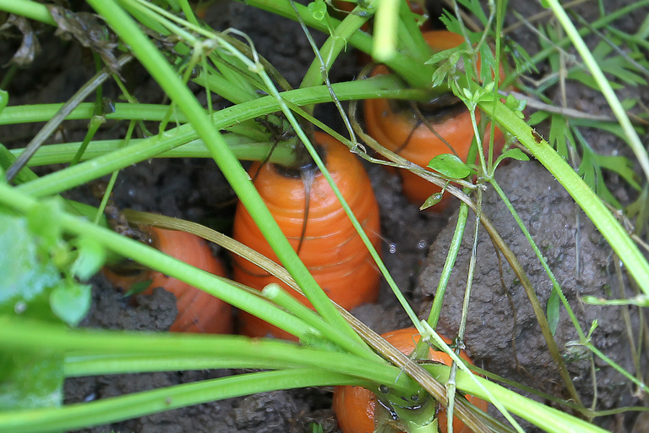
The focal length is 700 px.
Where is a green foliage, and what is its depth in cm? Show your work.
Location: (449, 166)
Opposite edges: (430, 160), (470, 172)
Span in the image = sqrt((470 - 430)**2 + (172 - 160)**2) = 42 px
Physical span ~ 1.0 cm
Depth = focal length * physical span / span in the image = 700 * 1.0 / 42 = 16.7 cm
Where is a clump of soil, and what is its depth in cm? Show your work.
Location: (509, 302)
Opposite edges: (486, 192), (597, 408)
Span in the image = sqrt((597 - 486)**2 + (408 - 192)**2) = 243 px
Physical span ~ 6.8 cm
Depth = focal length * physical span / span in the image = 700 * 6.8 / 243 = 19.6 cm
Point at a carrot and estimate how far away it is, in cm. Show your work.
Location: (318, 233)
Opposite edges: (287, 338), (336, 140)
Span in the image = sqrt((336 - 287)**2 + (338 - 140)**2) = 204 px
Physical span ~ 5.9 cm
Depth = focal length * physical span / span in the image = 700 * 5.9 / 204 = 20.2 cm
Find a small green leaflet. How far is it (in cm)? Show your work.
Location: (553, 310)
Opposite edges: (553, 287), (553, 334)
Span in the image = 334 - 287 = 47 px
Physical span ~ 1.3 cm
Depth = focal length * physical span / span in the image = 700 * 1.3 / 47 = 19.4 cm
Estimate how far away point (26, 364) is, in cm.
13.1
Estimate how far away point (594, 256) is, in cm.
20.0
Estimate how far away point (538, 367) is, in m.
0.197
